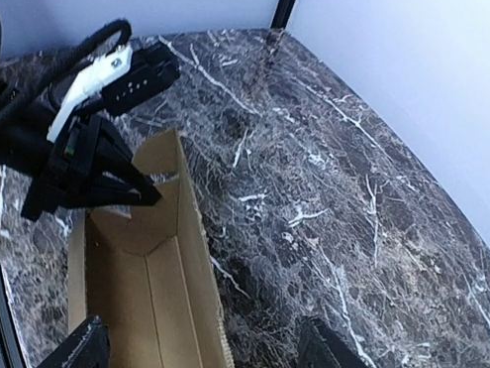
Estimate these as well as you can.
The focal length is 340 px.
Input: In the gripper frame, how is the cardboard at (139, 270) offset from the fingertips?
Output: left by 68mm; down by 157mm; forward by 192mm
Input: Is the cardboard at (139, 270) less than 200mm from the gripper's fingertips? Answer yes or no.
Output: no
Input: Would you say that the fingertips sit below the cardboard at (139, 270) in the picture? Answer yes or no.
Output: yes
